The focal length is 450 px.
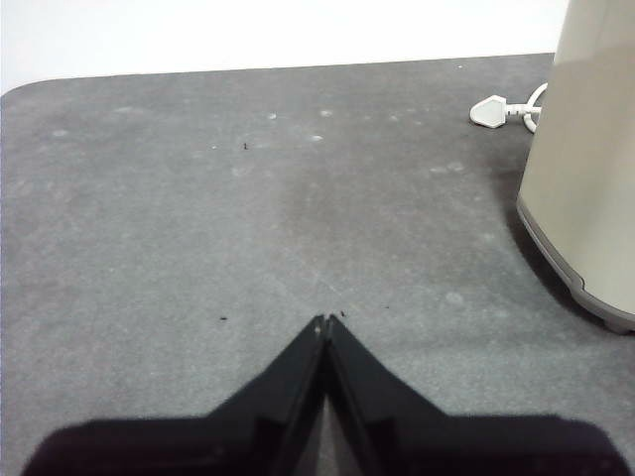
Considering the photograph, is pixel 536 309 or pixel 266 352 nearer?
pixel 266 352

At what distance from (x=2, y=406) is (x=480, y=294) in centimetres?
27.3

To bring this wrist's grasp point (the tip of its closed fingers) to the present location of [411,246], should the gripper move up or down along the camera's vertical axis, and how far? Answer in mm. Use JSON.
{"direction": "up", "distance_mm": 24}

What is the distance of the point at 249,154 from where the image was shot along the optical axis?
45.4 centimetres

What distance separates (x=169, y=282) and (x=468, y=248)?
0.21m

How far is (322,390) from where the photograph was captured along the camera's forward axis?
11.5 centimetres

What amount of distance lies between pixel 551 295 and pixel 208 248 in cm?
23.3

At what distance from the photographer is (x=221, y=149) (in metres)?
0.46

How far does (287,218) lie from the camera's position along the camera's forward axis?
1.180ft

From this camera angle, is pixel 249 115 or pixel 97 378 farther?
pixel 249 115

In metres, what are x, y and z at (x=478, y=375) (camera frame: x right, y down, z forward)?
(0.081, 0.072, 0.237)

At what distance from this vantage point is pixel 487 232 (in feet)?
1.11

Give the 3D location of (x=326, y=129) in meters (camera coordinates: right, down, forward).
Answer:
(0.002, -0.121, 0.499)

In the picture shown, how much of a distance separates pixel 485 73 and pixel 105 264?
55.9cm

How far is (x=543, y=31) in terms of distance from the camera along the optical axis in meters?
0.71

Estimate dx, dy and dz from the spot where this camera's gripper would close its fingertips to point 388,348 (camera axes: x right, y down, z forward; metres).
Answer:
(0.035, 0.032, 0.130)

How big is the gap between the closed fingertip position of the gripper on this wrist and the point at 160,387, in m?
0.15

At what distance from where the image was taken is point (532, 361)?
24.3cm

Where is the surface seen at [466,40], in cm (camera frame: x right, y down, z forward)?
(21.9, -30.7, 70.1)

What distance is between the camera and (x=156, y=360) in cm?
25.0

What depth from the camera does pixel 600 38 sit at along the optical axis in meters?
0.22

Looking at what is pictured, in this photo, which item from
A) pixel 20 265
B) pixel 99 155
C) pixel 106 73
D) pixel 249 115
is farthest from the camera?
pixel 106 73

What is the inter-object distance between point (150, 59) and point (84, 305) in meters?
0.50

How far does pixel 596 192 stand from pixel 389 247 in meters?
0.14

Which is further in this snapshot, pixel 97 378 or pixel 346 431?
pixel 97 378

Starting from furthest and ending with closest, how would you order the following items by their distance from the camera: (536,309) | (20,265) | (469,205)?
1. (469,205)
2. (20,265)
3. (536,309)

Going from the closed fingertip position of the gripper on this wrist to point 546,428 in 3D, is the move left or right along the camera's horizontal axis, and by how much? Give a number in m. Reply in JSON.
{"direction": "right", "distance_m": 0.026}
